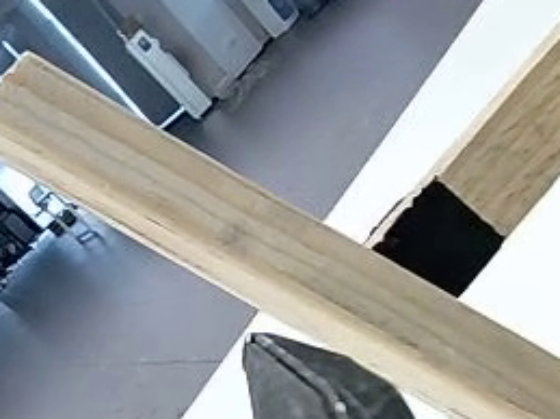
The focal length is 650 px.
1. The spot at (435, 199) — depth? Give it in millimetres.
179 mm.
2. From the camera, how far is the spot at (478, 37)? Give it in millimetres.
702 mm.
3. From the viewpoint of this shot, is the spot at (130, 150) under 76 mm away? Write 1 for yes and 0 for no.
0
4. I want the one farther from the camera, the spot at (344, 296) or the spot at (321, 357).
The spot at (344, 296).
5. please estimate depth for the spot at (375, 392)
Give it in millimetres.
77 mm.
